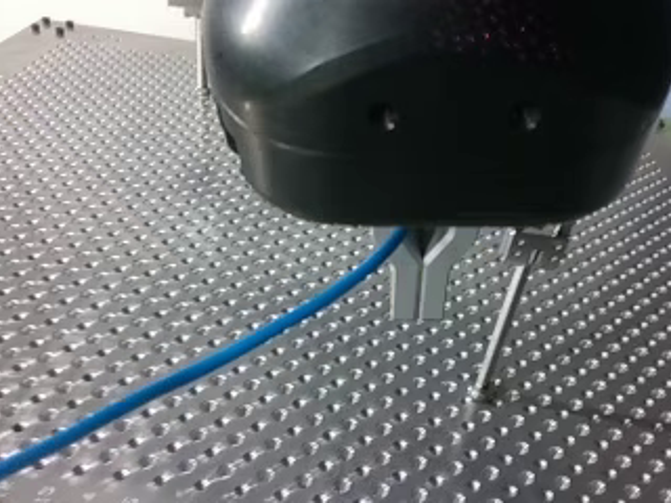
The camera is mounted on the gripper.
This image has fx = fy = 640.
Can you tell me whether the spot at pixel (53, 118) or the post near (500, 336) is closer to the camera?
The post near (500, 336) sits closer.
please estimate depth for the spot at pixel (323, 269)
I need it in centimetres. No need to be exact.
Somewhere near 48 cm.
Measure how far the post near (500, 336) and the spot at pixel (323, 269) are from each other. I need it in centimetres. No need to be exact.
~16 cm
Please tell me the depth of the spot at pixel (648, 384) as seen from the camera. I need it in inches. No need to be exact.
It's about 16 in away.
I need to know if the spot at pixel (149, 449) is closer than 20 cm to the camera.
Nope
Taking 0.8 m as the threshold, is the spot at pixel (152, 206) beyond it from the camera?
Nope
